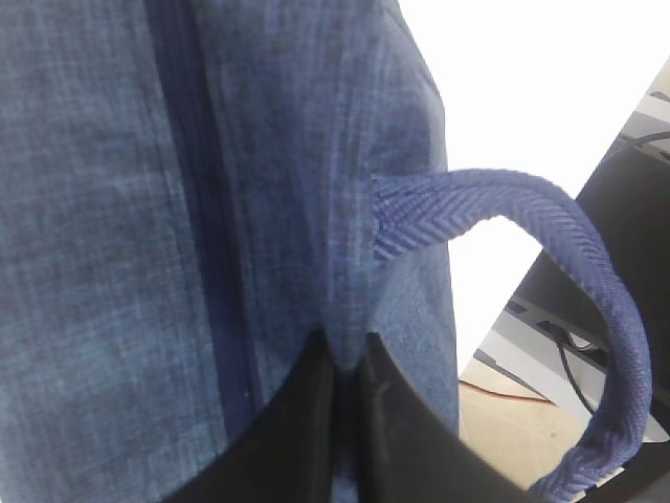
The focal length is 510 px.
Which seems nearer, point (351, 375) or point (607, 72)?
point (351, 375)

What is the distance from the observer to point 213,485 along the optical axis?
0.208 ft

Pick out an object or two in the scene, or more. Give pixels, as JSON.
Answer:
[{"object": "looped handle", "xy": [565, 240]}]

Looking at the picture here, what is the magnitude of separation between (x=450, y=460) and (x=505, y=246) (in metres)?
0.262

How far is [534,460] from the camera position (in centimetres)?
127.4

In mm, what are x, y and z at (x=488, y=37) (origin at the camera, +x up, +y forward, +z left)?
(108, 285, -84)

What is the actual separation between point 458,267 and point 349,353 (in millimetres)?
223

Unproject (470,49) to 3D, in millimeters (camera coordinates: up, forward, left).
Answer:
(102, 286, -75)

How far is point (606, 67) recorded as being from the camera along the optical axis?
0.963ft

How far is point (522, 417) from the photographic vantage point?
4.079ft

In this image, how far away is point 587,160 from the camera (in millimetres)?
305

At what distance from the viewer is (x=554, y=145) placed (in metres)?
0.301

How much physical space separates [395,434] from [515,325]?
72.3 cm

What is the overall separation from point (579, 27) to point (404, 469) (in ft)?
0.958

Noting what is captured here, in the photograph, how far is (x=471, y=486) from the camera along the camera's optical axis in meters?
0.064

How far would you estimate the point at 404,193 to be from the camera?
11.1cm

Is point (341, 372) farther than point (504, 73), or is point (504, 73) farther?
point (504, 73)

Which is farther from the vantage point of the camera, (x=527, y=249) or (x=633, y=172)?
(x=633, y=172)
